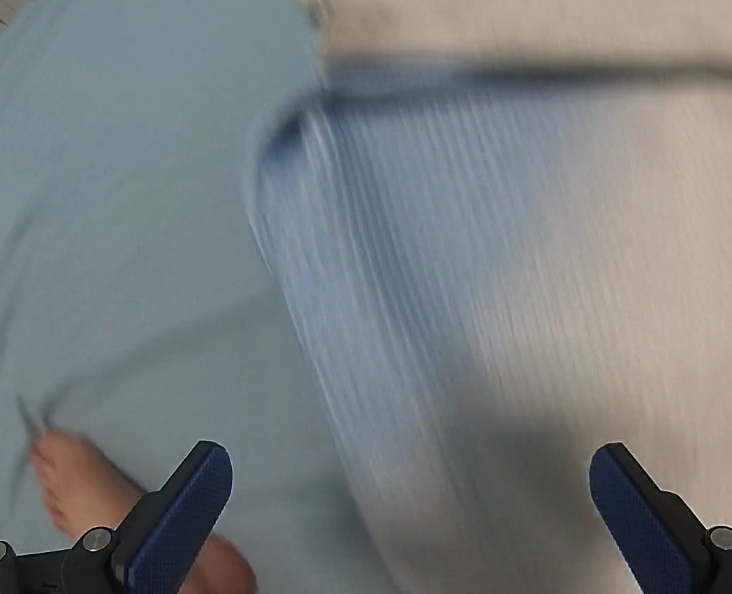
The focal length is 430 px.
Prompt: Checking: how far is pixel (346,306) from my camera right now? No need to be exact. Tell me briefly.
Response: The camera is 0.22 m from pixel (346,306).

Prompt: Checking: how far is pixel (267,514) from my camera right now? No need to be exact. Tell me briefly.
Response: The camera is 0.24 m from pixel (267,514).

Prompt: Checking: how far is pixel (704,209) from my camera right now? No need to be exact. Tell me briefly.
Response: The camera is 0.18 m from pixel (704,209).

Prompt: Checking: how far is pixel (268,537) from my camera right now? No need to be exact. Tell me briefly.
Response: The camera is 0.24 m from pixel (268,537).

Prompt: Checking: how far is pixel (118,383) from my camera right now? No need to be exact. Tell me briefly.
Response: The camera is 0.27 m from pixel (118,383).

